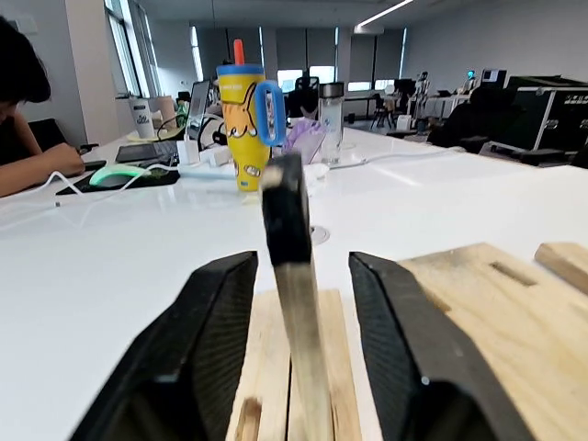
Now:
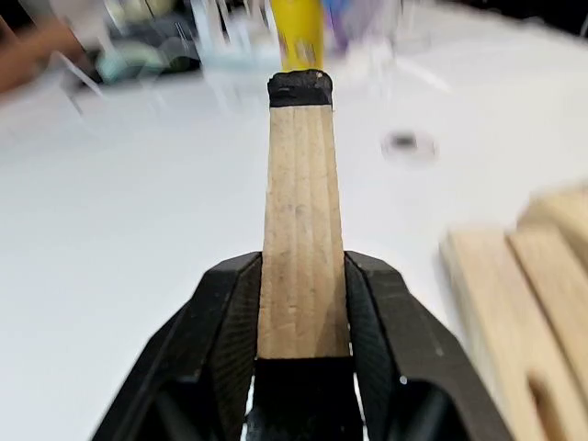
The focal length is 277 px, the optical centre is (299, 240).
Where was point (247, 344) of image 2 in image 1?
on the gripper
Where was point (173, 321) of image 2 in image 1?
on the gripper
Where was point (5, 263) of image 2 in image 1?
out of view
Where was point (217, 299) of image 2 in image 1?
on the gripper
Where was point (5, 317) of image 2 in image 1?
out of view
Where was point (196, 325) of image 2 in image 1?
on the gripper
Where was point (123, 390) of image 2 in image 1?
on the gripper
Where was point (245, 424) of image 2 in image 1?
on the gripper
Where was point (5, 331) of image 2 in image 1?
out of view
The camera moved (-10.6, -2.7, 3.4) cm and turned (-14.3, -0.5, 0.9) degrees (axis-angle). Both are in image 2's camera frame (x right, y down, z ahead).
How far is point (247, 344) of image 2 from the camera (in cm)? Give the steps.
Same point in image 1: it moves with the camera, so can't triangulate
Estimated depth ~ 7.3 cm
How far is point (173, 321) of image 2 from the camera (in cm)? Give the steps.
Same point in image 1: it moves with the camera, so can't triangulate
Estimated depth ~ 6.1 cm
